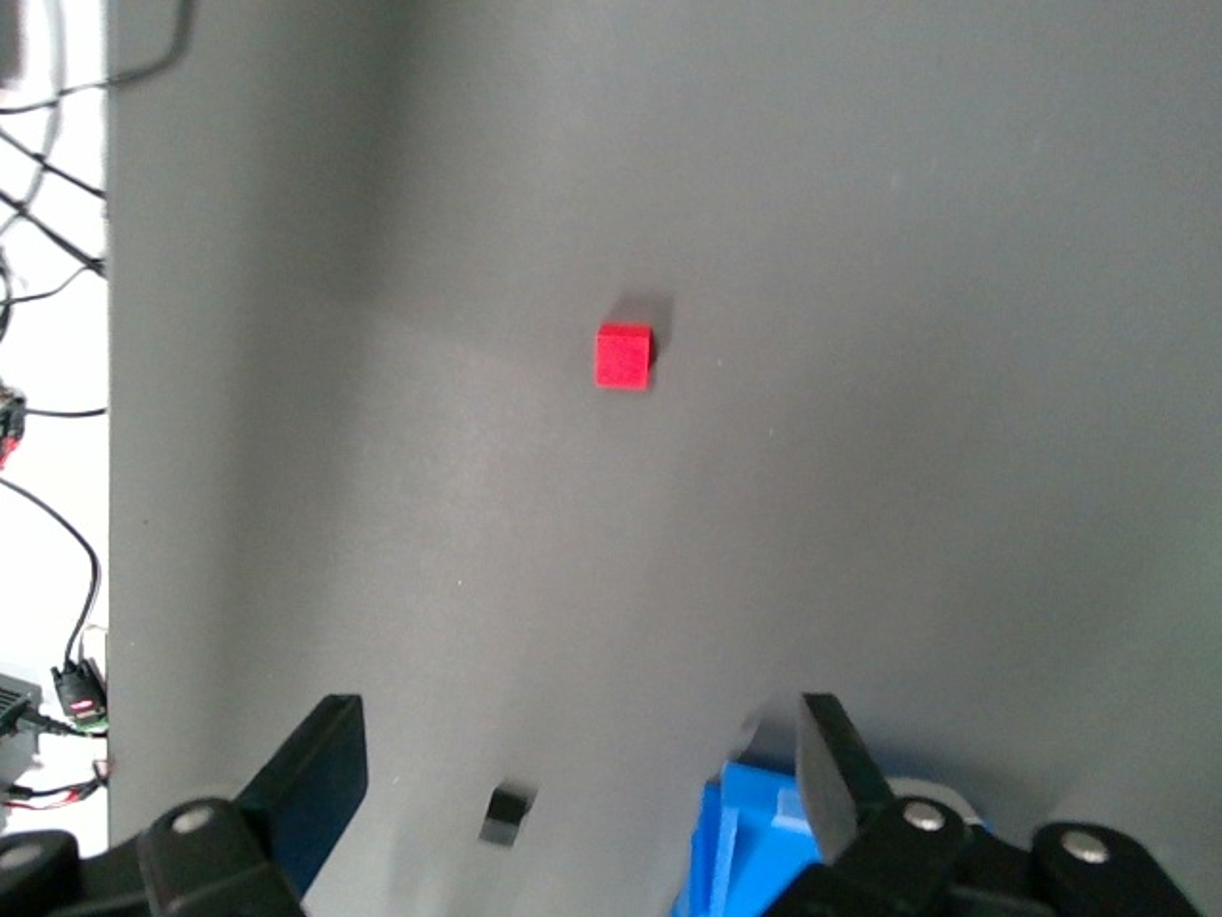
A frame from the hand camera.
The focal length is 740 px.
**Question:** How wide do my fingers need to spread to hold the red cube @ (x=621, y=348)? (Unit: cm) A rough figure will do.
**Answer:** 4 cm.

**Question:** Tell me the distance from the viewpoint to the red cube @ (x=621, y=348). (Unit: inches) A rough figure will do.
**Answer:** 20 in.

